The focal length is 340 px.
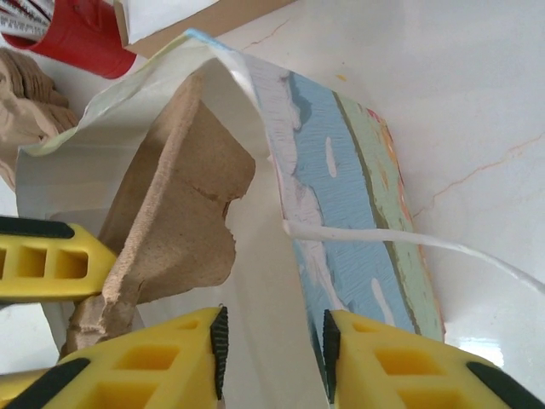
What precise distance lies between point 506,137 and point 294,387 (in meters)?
0.340

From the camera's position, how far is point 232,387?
1.368 ft

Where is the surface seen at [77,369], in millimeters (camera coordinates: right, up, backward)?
(-36, -30, -61)

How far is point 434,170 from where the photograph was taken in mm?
319

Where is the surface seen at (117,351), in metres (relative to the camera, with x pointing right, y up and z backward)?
(-0.031, -0.030, -0.067)

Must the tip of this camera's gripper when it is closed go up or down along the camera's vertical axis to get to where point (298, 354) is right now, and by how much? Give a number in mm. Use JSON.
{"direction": "down", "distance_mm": 138}

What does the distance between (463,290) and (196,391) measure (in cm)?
32.1

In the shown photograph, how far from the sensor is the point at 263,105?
0.387 feet

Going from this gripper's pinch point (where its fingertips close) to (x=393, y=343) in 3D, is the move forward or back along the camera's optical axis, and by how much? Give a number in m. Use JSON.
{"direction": "back", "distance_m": 0.023}

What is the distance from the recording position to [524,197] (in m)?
0.293

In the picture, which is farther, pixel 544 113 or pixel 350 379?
pixel 544 113

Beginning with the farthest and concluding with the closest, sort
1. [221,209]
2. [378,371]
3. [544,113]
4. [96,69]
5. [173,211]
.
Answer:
[96,69], [544,113], [221,209], [173,211], [378,371]

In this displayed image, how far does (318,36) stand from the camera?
0.353 m

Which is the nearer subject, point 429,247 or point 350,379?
point 350,379

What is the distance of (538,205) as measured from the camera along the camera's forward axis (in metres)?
0.290

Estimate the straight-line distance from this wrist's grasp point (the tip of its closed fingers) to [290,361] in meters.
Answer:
0.327

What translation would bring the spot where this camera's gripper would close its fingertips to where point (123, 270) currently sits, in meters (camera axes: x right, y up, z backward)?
(-0.044, 0.014, -0.003)

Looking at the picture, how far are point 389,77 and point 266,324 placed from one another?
0.300 m

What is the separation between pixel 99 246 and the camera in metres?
0.127

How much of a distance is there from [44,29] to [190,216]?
16.35 inches

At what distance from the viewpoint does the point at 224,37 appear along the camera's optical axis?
0.394m

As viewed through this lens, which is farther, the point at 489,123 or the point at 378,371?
the point at 489,123

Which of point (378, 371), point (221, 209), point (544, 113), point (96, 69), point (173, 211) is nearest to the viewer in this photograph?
point (378, 371)

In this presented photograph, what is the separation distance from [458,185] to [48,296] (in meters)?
0.325

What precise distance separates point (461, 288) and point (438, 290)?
0.066 feet

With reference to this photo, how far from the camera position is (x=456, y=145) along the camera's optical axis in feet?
1.019

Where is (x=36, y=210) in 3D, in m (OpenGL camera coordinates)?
(-0.132, -0.004, -0.187)
